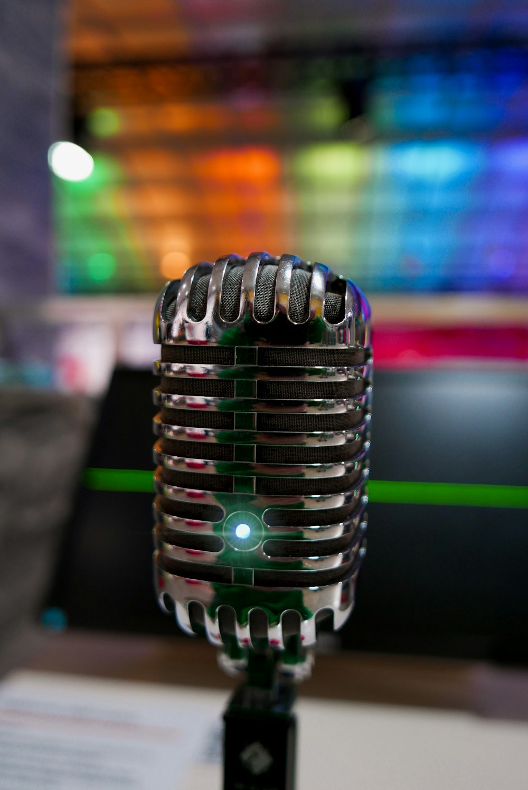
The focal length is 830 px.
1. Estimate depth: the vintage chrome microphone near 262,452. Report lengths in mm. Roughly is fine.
292
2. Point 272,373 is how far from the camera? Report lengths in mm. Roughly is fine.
291
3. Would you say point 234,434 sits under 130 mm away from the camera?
No
